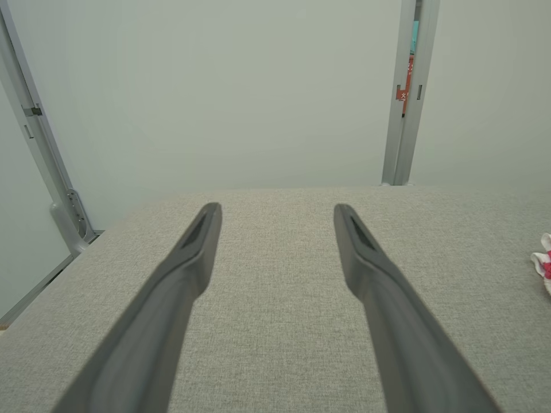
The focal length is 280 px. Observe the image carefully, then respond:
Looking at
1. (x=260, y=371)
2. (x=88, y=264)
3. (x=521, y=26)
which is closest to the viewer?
(x=260, y=371)

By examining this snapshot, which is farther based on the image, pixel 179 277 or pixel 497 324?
pixel 497 324

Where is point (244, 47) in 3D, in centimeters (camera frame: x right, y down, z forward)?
(-7.3, -38.1, 65.6)

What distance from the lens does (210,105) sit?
28.62 inches

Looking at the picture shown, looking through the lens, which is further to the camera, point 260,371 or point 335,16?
point 335,16

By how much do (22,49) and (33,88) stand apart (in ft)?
0.33

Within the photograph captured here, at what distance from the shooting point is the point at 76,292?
307 millimetres

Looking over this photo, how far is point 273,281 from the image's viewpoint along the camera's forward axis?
0.29 metres

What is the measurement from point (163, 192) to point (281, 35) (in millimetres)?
552

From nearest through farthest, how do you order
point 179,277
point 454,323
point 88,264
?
point 179,277 → point 454,323 → point 88,264

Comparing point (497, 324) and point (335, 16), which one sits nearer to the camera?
point (497, 324)

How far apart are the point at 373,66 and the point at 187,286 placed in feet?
2.40

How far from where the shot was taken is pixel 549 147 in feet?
2.37

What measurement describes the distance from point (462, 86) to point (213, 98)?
61.5 cm

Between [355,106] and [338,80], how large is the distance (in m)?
0.08

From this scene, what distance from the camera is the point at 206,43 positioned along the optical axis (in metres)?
0.66

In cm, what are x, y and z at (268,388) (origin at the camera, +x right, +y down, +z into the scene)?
(-0.5, 13.4, 20.8)

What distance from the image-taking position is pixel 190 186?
84.3 cm

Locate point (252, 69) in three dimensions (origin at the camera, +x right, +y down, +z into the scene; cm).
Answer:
(-5.7, -33.9, 67.9)

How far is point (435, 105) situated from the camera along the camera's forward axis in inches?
27.35

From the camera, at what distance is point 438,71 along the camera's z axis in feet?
2.16

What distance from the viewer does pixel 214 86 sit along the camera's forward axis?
2.309 ft
